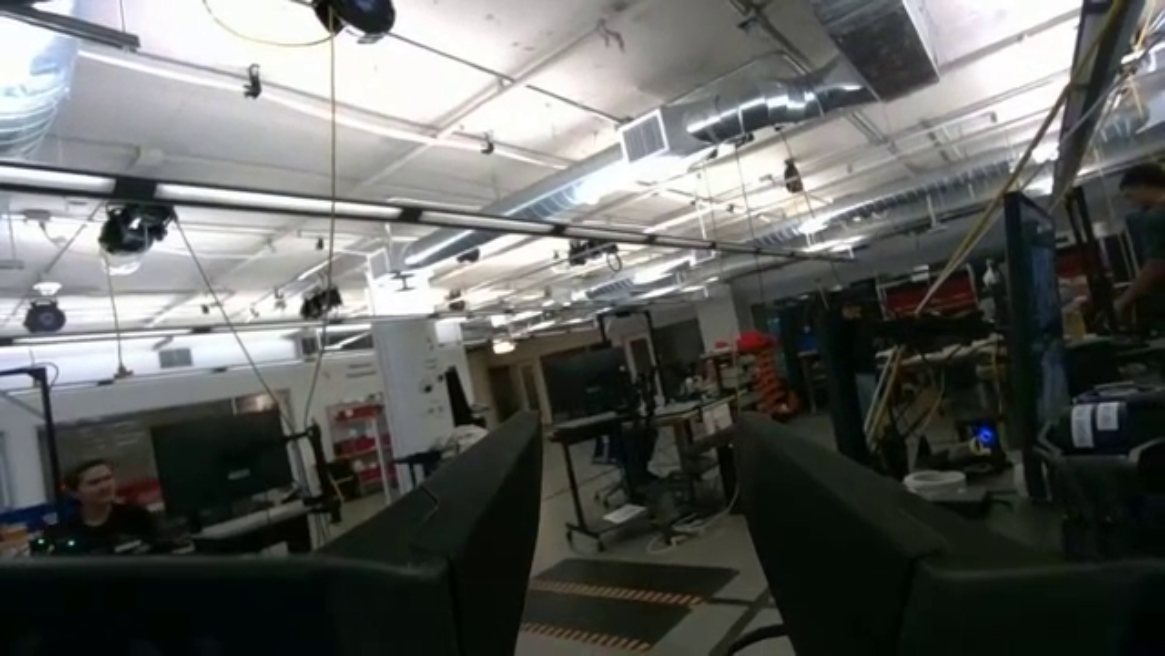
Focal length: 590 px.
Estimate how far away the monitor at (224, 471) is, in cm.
279.4
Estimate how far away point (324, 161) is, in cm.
367.4
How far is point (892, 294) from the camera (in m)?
5.282
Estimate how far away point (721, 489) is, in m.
4.610
